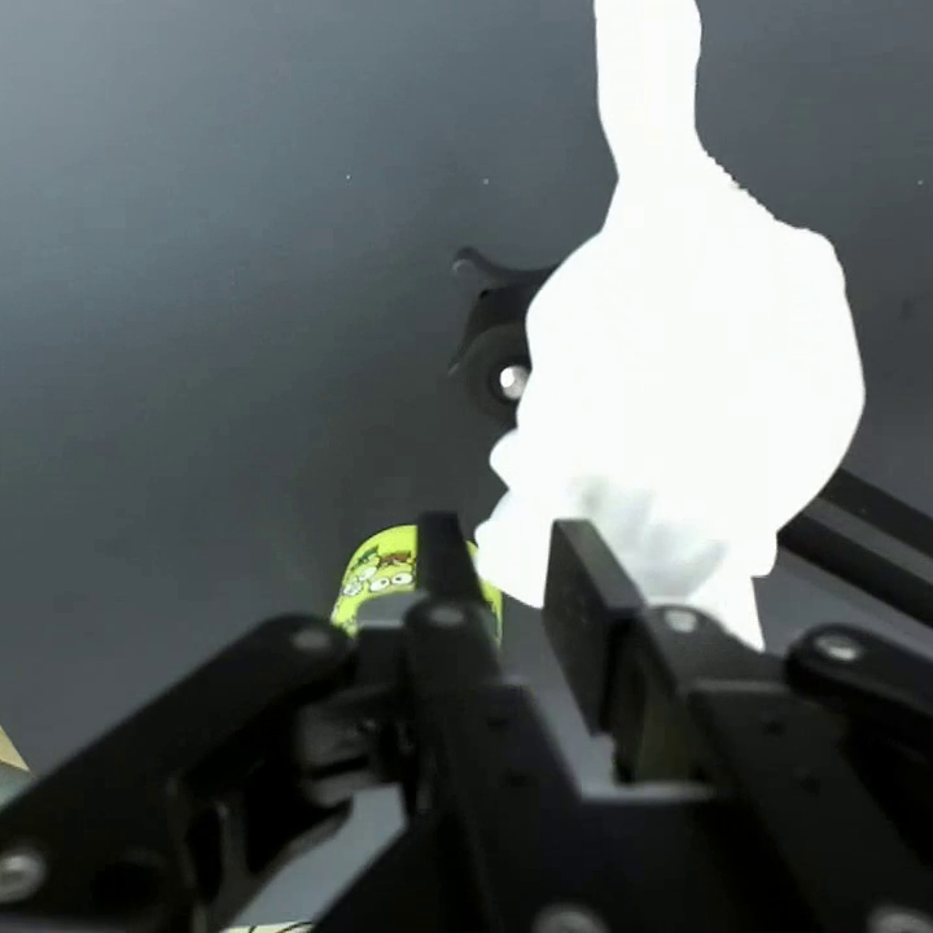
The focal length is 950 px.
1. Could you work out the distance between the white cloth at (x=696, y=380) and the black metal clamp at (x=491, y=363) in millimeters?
roughly 41 mm
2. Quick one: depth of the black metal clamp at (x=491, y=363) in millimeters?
roughly 196 mm
